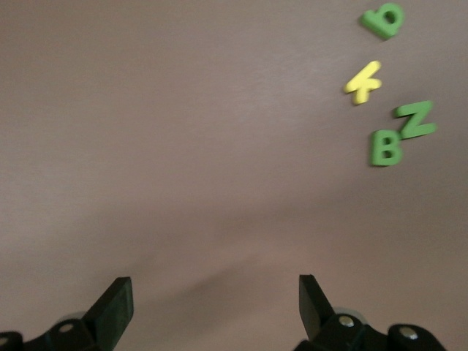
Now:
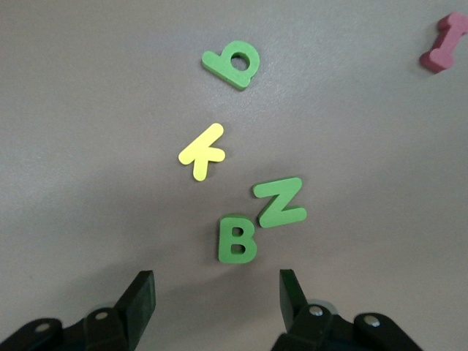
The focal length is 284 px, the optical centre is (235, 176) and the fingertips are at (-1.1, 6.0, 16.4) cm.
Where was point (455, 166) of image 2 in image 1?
out of view
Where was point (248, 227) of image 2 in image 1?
[395, 137]
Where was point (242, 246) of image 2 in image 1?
[391, 152]
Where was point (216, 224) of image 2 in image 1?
[370, 136]
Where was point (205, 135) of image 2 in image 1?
[366, 69]
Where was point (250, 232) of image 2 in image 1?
[397, 141]
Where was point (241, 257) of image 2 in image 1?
[390, 160]
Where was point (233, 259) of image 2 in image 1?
[384, 162]
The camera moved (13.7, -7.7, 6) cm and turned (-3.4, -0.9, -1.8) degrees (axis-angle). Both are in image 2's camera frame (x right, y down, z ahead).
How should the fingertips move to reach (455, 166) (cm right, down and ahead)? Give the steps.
Match in image 1: out of view, so can't triangulate
Estimated depth: about 19.3 cm
Right of the camera: about 15.1 cm
Down from the camera: about -0.7 cm
From the fingertips = (right, down, depth) - fingertips = (15.1, -0.7, 19.3) - (-1.1, 6.0, 16.4) = (16.2, -6.7, 2.9) cm
Is that point where the fingertips would close? no
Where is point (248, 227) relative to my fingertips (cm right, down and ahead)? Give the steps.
Match in image 1: (395, 137)
Lens distortion: small
With the camera's turn undone = (395, 137) rotated by (3.4, 0.9, 1.8) degrees = (404, 124)
Shift in x = 404 - 248 = 156 px
Pixels from centre = 404 - 235 = 169 px
Depth = (focal length * move right - pixels from centre * move ahead) / shift = (284 * 13.7 - 169 * 6) / 156 = (3890.8 - 1014) / 156 = 2876.8 / 156 = 18.4 cm
Right of the camera = (x - centre x) * depth / focal length = (248 - 235) * 18.4 / 284 = 0.8 cm
Down from the camera = (y - centre y) * depth / focal length = (227 - 176) * 18.4 / 284 = 3.3 cm
From the fingertips = (right, down, depth) - fingertips = (0.8, 3.3, 18.4) - (-1.1, 6.0, 16.4) = (1.9, -2.7, 2.0) cm
Is that point where the fingertips would close? no
